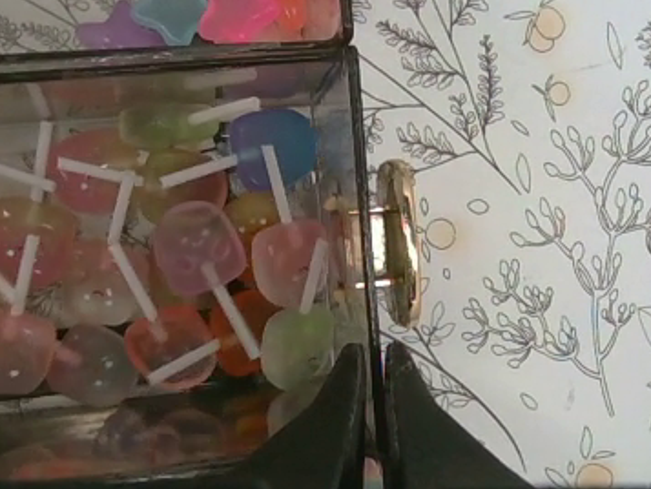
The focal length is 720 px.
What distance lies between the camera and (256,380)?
0.591 ft

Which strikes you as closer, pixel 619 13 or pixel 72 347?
pixel 72 347

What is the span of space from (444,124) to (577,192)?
0.151ft

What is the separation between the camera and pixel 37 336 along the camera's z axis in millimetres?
177

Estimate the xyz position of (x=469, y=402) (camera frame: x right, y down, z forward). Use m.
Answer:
(0.043, 0.047, 0.212)

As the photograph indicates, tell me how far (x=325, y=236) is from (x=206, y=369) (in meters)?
0.045

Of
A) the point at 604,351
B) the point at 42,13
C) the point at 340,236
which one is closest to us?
the point at 340,236

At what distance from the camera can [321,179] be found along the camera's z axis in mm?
179

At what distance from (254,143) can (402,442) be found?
107mm

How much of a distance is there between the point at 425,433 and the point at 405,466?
0.038 feet

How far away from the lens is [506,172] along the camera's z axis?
0.208 metres

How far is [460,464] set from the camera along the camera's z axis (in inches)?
3.26

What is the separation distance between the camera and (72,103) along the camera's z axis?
174 millimetres

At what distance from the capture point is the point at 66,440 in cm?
17.3

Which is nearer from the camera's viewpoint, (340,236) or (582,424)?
(340,236)

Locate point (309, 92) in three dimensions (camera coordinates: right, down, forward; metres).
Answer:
(-0.004, -0.038, 0.180)

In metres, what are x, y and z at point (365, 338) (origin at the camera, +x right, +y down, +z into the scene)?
(0.008, 0.018, 0.139)

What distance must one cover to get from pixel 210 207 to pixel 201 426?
54 mm

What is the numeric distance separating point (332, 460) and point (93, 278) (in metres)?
0.111

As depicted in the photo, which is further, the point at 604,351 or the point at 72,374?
the point at 604,351

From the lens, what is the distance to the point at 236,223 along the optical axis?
0.181 m

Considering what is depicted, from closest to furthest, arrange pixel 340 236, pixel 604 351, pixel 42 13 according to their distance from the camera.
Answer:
pixel 340 236
pixel 42 13
pixel 604 351

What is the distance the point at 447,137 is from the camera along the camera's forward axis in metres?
0.206
